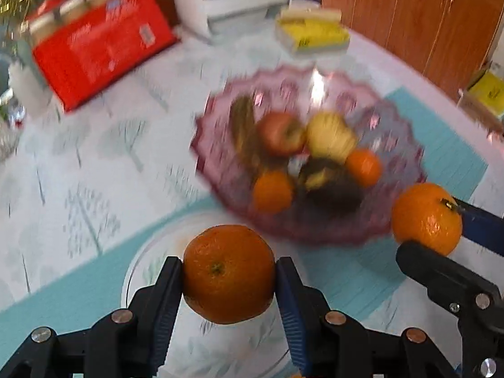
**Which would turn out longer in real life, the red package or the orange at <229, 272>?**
red package

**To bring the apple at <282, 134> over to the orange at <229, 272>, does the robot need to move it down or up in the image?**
down

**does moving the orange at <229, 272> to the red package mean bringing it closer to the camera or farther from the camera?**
farther

